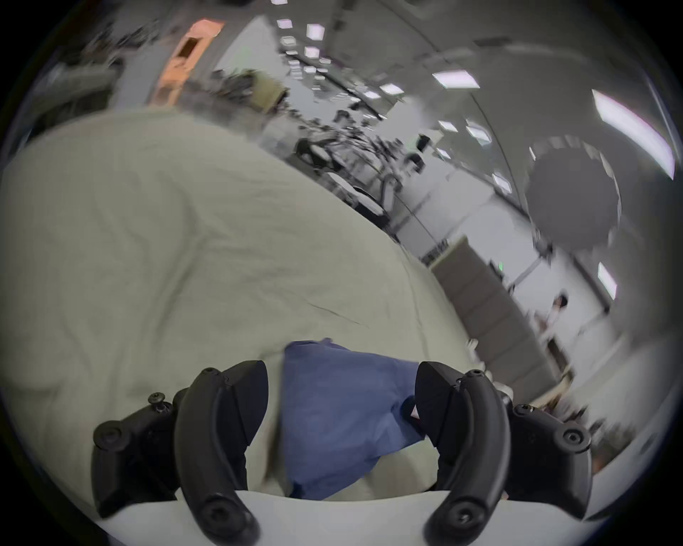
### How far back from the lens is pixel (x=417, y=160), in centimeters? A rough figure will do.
About 221 cm.

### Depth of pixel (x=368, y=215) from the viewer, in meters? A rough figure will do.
About 2.64 m.

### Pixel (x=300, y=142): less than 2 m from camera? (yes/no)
No.

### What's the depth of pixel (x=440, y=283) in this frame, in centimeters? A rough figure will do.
About 132 cm.

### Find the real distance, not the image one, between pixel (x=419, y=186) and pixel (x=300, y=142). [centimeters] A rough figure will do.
About 247 cm.

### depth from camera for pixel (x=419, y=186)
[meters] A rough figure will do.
About 3.67 m.

